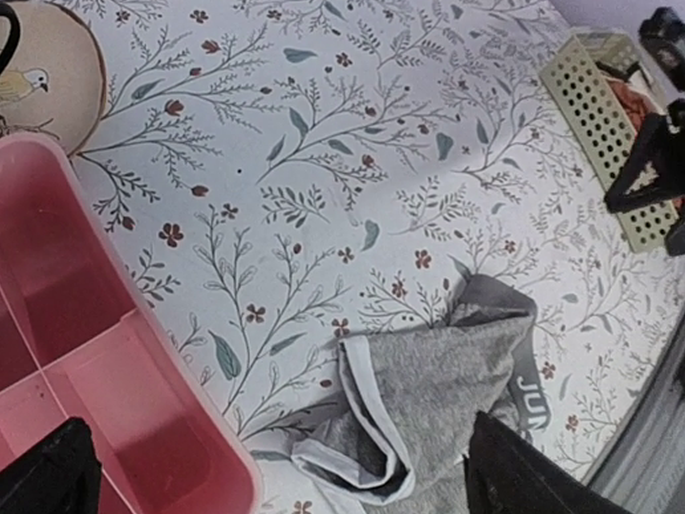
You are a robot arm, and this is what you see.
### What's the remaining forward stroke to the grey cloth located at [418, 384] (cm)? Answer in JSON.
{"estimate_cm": 15.9}

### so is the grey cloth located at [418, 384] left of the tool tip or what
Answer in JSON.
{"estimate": false}

